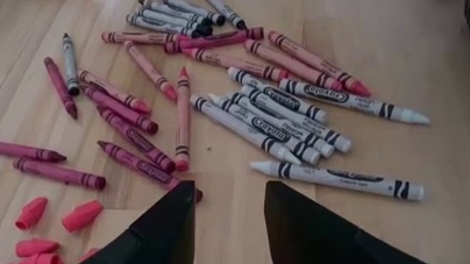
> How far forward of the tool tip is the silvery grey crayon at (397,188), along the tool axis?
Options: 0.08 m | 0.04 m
0.08 m
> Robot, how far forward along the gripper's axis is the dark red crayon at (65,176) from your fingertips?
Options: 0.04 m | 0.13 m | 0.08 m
0.13 m
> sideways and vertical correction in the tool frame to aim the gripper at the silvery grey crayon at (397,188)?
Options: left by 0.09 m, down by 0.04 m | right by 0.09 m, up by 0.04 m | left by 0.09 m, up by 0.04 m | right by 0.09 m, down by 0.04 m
right by 0.09 m, down by 0.04 m
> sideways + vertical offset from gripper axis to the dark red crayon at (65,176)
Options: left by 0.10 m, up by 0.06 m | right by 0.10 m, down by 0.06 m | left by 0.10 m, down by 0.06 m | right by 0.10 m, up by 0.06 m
left by 0.10 m, down by 0.06 m
